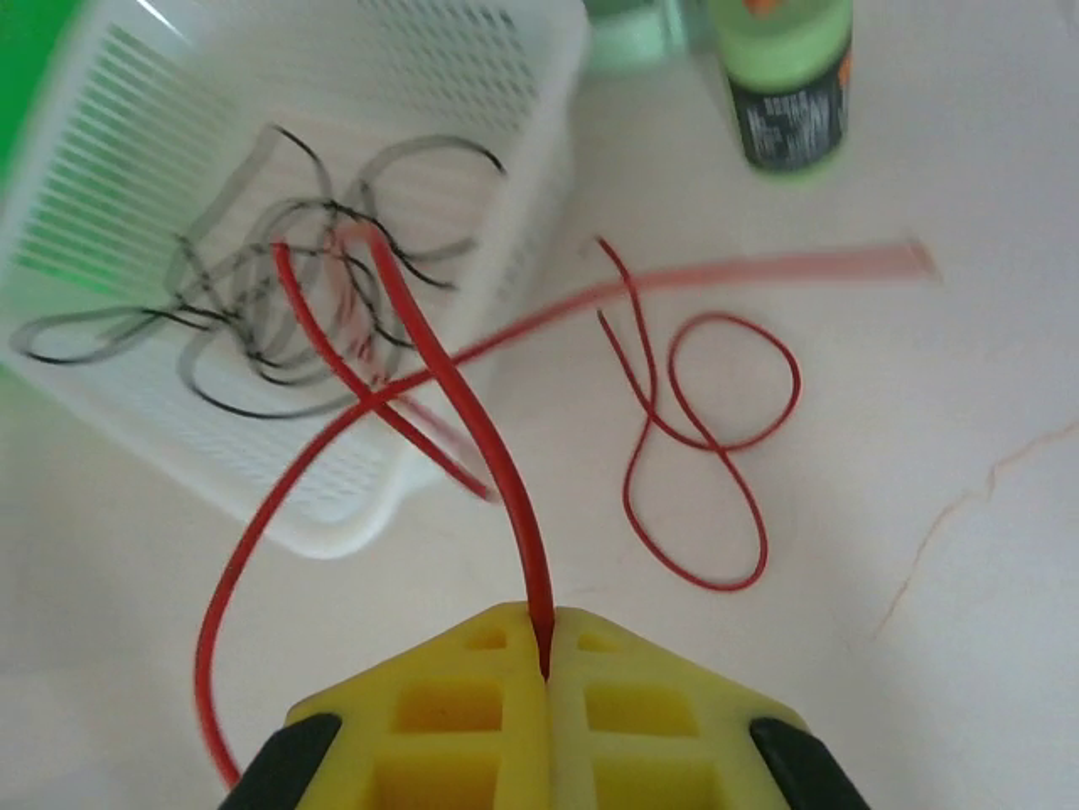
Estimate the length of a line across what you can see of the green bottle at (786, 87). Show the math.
Real span ≈ 4.7 cm
Edge pixels: (729, 87), (847, 87)
Span in pixels = 847 − 729 = 118 px
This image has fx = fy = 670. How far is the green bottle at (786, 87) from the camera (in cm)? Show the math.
Distance from the camera = focal length × real span / span in pixels = 670 × 4.7 / 118 = 26.7 cm
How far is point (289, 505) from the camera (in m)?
0.286
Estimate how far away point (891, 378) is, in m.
0.292
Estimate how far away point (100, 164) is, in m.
0.432
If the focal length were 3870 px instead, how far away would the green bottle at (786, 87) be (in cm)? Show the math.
Distance from the camera = focal length × real span / span in pixels = 3870 × 4.7 / 118 = 154.1 cm
